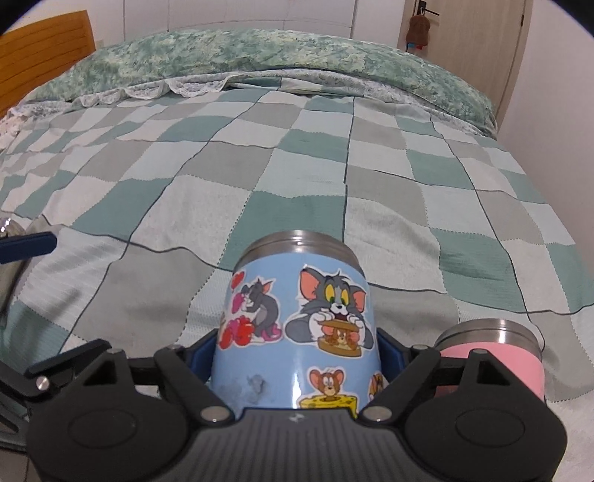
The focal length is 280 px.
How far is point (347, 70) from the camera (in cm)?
55.7
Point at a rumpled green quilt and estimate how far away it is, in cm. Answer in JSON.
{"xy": [260, 56], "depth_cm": 56.8}
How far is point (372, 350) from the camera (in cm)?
10.2
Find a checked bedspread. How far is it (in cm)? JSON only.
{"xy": [304, 148], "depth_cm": 36.8}
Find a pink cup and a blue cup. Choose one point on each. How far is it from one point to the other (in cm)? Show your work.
Pink cup: at (518, 365), depth ≈ 9.5 cm
Blue cup: at (297, 326), depth ≈ 9.4 cm
Offset across the image ≈ 11.0 cm
Depth offset = 9.5 - 9.4 = 0.1 cm
Straight-line distance = sqrt(offset across the image^2 + depth offset^2) = sqrt(11.0^2 + 0.1^2) = 11.0 cm
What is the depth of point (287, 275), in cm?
10.8
